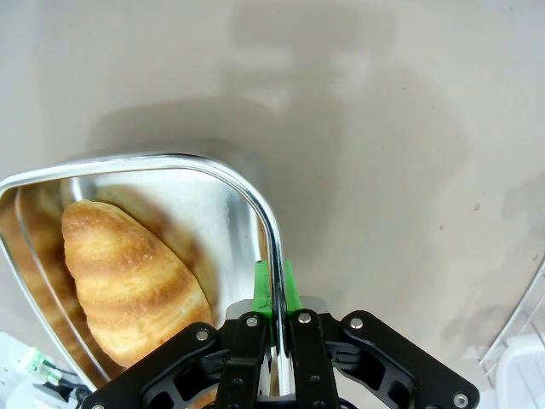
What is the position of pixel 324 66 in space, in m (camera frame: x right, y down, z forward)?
(0.026, -0.070, 0.137)

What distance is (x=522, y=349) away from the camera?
0.526 feet

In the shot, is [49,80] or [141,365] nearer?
[141,365]

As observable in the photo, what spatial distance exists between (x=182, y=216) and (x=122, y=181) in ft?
0.127

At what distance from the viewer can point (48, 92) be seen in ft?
0.499

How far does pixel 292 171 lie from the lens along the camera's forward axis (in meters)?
0.163

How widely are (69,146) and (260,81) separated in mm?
131

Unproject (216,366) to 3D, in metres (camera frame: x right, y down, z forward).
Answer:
(-0.019, 0.052, 0.094)

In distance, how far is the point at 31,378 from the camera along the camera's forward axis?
1.623 feet

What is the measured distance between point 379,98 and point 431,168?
4.9 cm

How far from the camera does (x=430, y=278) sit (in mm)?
186

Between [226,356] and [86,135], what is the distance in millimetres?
155

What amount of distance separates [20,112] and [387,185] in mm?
248

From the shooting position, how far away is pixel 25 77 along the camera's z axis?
148mm

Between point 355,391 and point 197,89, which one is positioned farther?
point 355,391

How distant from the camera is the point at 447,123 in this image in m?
0.141

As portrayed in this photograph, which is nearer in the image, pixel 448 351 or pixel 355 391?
pixel 448 351

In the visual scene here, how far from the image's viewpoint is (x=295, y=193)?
169mm

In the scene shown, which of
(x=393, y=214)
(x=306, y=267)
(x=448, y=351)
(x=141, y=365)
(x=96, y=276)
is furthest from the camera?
(x=448, y=351)

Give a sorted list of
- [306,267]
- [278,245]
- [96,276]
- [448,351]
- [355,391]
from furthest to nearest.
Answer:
[355,391], [448,351], [306,267], [96,276], [278,245]

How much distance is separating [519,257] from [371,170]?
14.0 centimetres

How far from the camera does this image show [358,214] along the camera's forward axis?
17.1 cm

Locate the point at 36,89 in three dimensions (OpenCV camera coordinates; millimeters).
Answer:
(-157, -82, 151)
